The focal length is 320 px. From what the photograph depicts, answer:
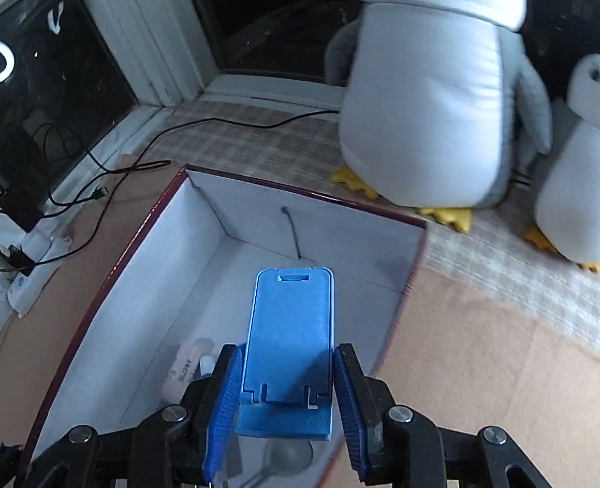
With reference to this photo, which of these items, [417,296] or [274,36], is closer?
[417,296]

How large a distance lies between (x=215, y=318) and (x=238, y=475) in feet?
0.459

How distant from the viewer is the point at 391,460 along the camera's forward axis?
0.204ft

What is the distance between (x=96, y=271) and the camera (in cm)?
33.4

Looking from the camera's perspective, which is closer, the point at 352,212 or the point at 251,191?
the point at 352,212

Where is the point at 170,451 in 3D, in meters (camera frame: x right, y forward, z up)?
(-0.031, 0.061, -0.050)

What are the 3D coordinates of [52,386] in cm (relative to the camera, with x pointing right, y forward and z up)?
(-17.6, 15.9, -9.8)

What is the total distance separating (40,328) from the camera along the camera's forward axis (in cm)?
30.4

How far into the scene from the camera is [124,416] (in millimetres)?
234

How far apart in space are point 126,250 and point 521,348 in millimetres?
328

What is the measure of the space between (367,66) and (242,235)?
0.637 feet

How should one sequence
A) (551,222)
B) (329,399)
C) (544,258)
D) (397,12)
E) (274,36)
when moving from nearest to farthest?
1. (329,399)
2. (397,12)
3. (551,222)
4. (544,258)
5. (274,36)

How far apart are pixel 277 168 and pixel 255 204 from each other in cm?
14.1

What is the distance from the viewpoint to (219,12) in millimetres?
415

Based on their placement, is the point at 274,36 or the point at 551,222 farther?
the point at 274,36

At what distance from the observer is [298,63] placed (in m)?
0.453

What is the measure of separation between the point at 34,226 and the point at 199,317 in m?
0.292

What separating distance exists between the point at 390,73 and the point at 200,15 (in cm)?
37.4

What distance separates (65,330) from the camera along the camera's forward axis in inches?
11.68

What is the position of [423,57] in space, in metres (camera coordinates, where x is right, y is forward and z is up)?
(0.088, 0.188, 0.135)

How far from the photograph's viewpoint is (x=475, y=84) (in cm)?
18.5

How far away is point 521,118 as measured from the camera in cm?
20.9

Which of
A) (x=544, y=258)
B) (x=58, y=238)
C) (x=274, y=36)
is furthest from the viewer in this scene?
(x=274, y=36)
